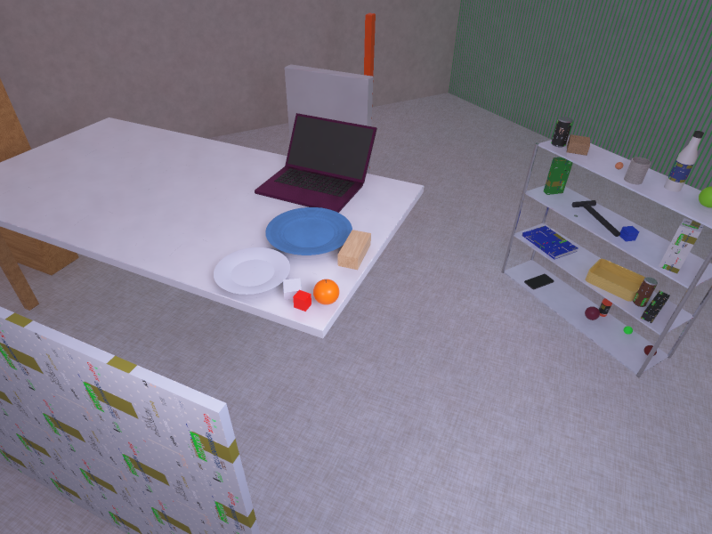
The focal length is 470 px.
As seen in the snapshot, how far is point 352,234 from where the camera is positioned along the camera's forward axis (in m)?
1.350

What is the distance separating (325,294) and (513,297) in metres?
1.646

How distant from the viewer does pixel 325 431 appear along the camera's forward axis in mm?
1853

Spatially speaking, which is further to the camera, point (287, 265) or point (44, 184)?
point (44, 184)

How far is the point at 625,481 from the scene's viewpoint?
5.611 ft

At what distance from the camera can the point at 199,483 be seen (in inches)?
37.90

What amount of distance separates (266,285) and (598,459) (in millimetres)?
1453

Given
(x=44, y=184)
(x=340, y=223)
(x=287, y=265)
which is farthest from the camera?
(x=44, y=184)

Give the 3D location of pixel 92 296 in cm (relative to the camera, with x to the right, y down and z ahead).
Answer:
(-138.4, 15.6, 245.3)

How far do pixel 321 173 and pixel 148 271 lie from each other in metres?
0.714

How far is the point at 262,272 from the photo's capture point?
4.145 feet

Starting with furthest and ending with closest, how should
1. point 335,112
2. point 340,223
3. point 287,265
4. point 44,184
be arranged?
point 335,112
point 44,184
point 340,223
point 287,265

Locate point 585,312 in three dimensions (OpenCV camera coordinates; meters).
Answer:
(1.154, 0.231, 2.354)

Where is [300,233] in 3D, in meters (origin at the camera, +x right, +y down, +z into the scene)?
(-0.168, -0.101, 1.414)

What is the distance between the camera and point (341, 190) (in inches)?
63.36

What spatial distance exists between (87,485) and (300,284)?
910mm

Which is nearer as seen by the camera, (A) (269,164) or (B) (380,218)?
(B) (380,218)

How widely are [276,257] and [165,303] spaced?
1.373m

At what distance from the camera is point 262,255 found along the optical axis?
1315 millimetres

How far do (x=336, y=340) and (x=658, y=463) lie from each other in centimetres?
137.6

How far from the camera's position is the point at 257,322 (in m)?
2.322

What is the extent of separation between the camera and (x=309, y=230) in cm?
142.6

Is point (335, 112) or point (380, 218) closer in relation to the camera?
point (380, 218)
